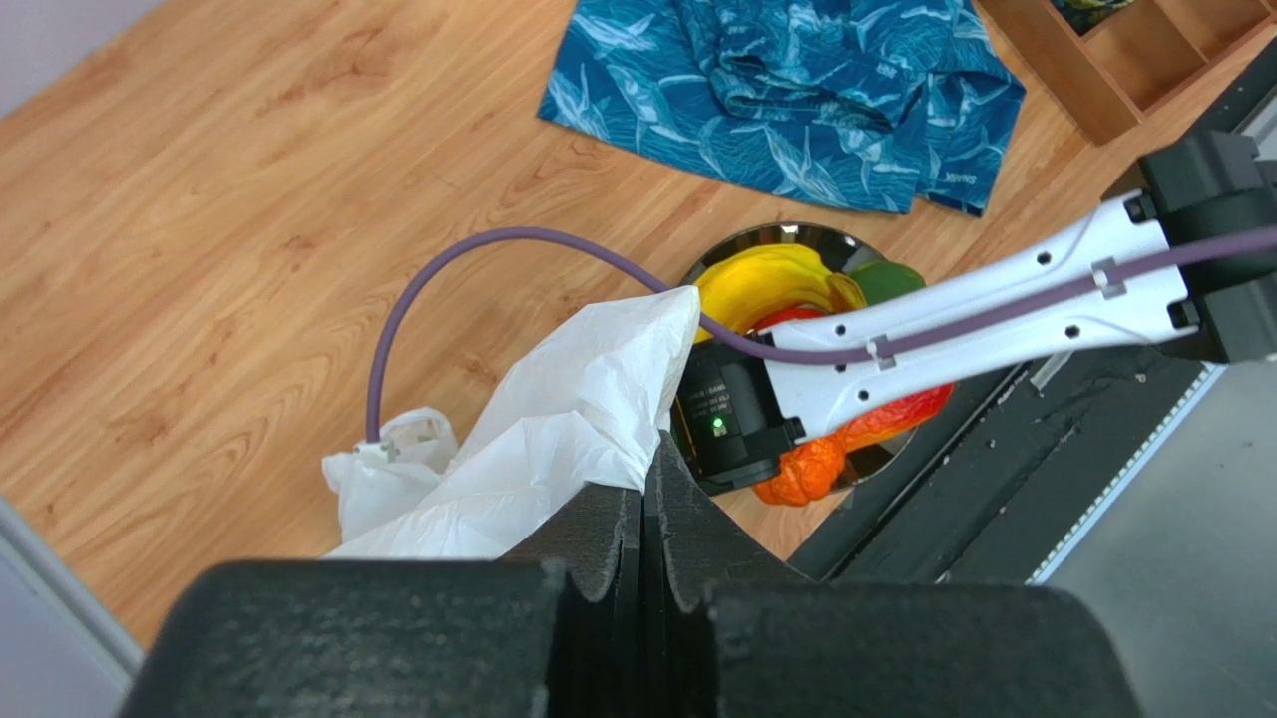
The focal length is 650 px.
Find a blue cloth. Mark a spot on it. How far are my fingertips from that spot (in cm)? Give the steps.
Where the fingertips would meet: pixel (644, 448), depth ≈ 14.9 cm
Blue cloth: pixel (835, 103), depth ≈ 55.3 cm
Forward = object depth - fingertip depth = 55.3 - 14.9 = 40.4 cm
Right of the fingertips ≈ 16.2 cm
Down from the fingertips ≈ -24.4 cm
Straight-line distance = √(forward² + right² + down²) = √(40.4² + 16.2² + (-24.4)²) = 49.9 cm
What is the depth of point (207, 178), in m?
0.53
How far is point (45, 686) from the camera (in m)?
0.48
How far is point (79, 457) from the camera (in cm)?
49.6
